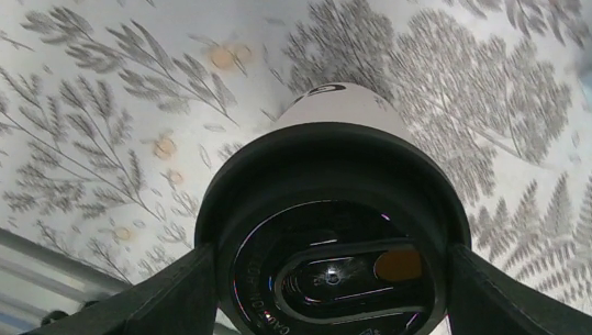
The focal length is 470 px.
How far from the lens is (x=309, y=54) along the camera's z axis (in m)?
0.242

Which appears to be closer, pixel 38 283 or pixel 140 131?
pixel 140 131

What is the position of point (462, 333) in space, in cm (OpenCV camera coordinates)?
(4.4, 4.4, 12.0)

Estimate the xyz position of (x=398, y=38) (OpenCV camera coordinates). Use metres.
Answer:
(0.051, -0.064, 0.234)

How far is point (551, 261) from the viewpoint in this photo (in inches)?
11.27

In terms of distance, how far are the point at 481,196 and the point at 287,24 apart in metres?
0.147

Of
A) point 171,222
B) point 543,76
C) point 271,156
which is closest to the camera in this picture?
point 271,156

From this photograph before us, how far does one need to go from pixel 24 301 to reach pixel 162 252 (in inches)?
4.23

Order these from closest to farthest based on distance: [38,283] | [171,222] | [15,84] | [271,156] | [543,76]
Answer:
[271,156] < [543,76] < [15,84] < [171,222] < [38,283]

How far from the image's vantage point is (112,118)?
10.48 inches

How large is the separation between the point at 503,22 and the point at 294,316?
17.6cm

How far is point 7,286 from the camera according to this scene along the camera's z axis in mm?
325

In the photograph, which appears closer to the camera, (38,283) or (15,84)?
(15,84)

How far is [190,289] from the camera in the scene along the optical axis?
117mm

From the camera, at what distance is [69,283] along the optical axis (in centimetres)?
32.1

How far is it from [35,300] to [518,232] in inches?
12.56

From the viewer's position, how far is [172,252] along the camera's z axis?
303mm

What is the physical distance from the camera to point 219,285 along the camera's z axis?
142 millimetres

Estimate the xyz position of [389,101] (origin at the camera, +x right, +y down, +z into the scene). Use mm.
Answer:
(50, -35, 249)

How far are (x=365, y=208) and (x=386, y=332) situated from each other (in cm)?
4.5

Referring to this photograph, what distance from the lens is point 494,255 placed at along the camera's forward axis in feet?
0.942

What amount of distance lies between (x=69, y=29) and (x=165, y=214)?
11.2 cm
